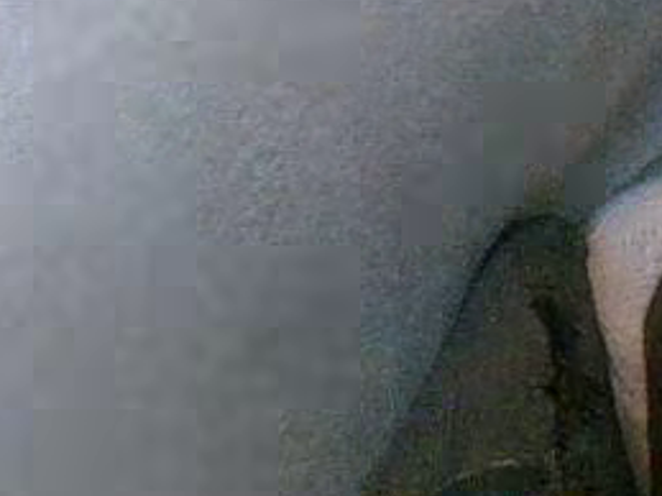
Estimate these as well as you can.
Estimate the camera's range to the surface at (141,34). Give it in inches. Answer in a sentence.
I'd estimate 3.4 in.
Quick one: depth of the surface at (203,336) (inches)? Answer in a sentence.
Its depth is about 3.2 in.
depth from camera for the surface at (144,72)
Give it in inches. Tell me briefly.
Depth: 3.3 in.
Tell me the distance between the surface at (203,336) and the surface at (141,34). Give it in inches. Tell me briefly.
Around 1.0 in.
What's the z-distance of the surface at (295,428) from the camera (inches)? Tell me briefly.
3.2 in or so.
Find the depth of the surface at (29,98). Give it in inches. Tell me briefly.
Depth: 3.4 in.
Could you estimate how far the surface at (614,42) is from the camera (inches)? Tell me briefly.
3.6 in, roughly.
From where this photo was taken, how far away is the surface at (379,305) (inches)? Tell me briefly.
Around 3.3 in.
